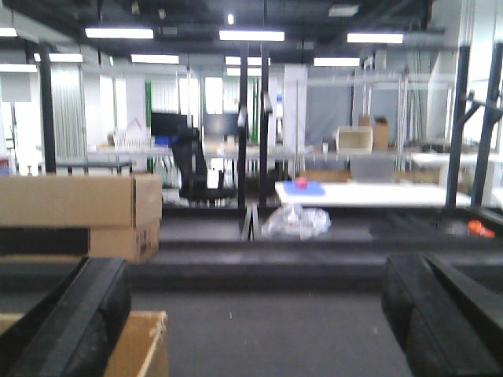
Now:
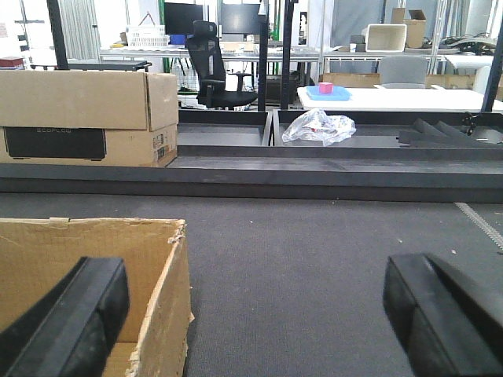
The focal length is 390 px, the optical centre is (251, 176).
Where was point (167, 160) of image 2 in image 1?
[148, 255]
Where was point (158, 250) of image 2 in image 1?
[139, 343]
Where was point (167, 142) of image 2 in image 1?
[149, 238]
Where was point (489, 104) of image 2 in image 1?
[452, 198]
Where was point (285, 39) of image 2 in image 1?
[262, 143]
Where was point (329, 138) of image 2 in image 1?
[306, 232]
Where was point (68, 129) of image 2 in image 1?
[55, 229]
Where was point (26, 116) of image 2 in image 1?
[16, 217]
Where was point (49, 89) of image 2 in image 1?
[41, 191]
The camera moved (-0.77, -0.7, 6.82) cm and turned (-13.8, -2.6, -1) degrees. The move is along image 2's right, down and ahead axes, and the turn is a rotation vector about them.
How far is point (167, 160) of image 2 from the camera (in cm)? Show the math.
Same point in image 1: (148, 255)
Lens distortion: small
Without the rotation = (148, 255) rotated by (13.8, 2.6, 1) degrees = (168, 158)
Parallax in y = 158 − 160 = -2 px, too small to triangulate
Depth by eye ≈ 104.2 cm
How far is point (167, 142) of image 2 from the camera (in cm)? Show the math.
Same point in image 1: (149, 238)
Lens distortion: small
Without the rotation = (149, 238) rotated by (13.8, 2.6, 1) degrees = (168, 142)
Parallax in x = 168 − 167 = 1 px, too small to triangulate
Depth by eye ≈ 103.7 cm
